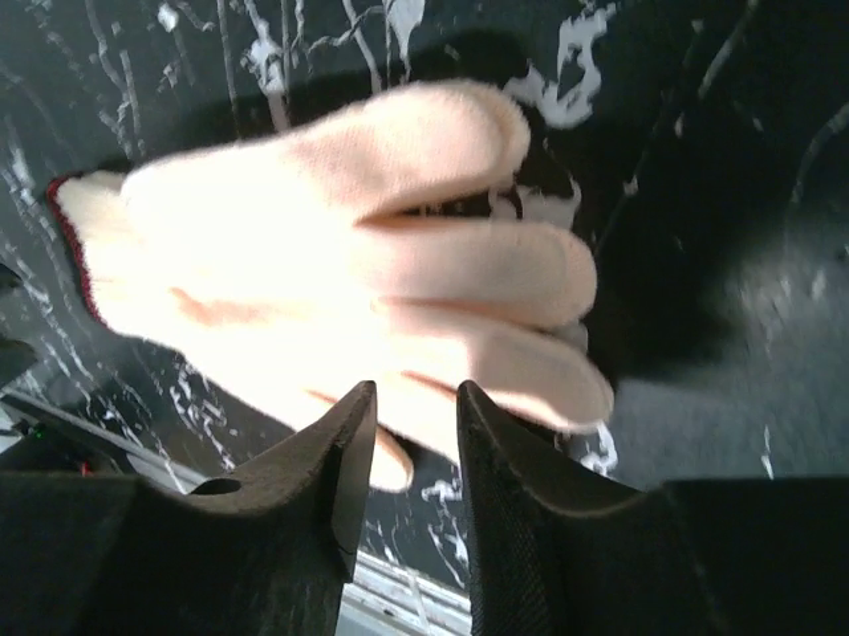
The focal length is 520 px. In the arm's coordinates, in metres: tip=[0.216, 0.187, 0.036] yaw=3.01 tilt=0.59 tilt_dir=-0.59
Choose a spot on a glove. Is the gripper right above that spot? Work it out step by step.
Glove: pixel (269, 259)
Going straight down, the gripper lands at: (436, 369)
Gap right in the image ~ -0.056 m
Gap up in the image ~ 0.026 m
Image right, in the arm's axes = (cos(yaw), sin(yaw)) = (cos(3.01), sin(3.01)) = (-0.991, 0.131)
Image up, in the arm's axes = (-sin(yaw), cos(yaw)) = (-0.131, -0.991)
Move = gap right * image right + gap up * image up = -0.056 * (-0.991, 0.131) + 0.026 * (-0.131, -0.991) = (0.052, -0.033) m
New position = tip + move = (0.216, 0.187) + (0.052, -0.033) = (0.268, 0.154) m
Distance to move = sqrt(0.052**2 + (-0.033)**2) = 0.062 m
Lined up (within 0.02 m)? 0.062 >= 0.02, so no
